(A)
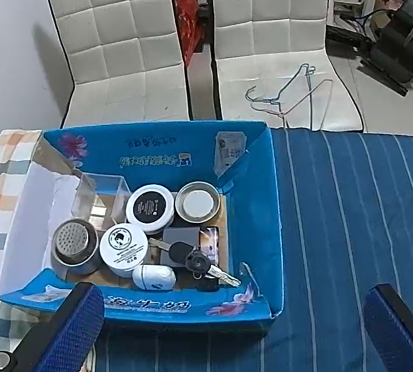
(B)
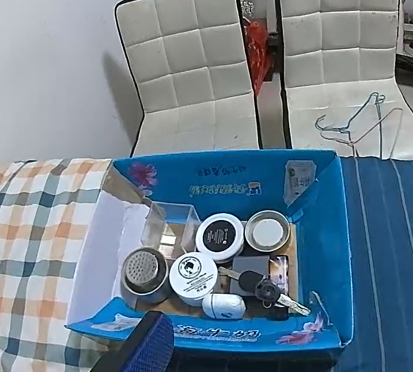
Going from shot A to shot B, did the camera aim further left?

yes

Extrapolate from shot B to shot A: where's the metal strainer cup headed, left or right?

left

